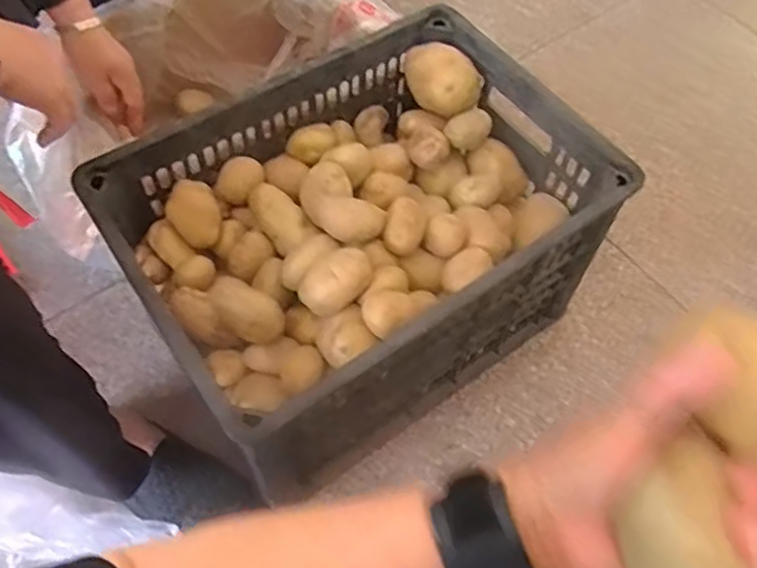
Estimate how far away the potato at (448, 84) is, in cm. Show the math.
Endpoints: (405, 80), (484, 80)
Real size ≈ 9.5 cm
Apparent size = 484 − 405 = 79 px
Focal length ≈ 660 px
Depth = focal length × real size ÷ apparent size = 660 × 9.5 ÷ 79 = 79.4 cm
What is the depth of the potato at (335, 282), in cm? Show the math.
Endpoints: (306, 306), (366, 254)
Real size ≈ 7.7 cm
Apparent size = √((366 − 306)² + (306 − 254)²) = 79 px
Depth = focal length × real size ÷ apparent size = 660 × 7.7 ÷ 79 = 64.3 cm
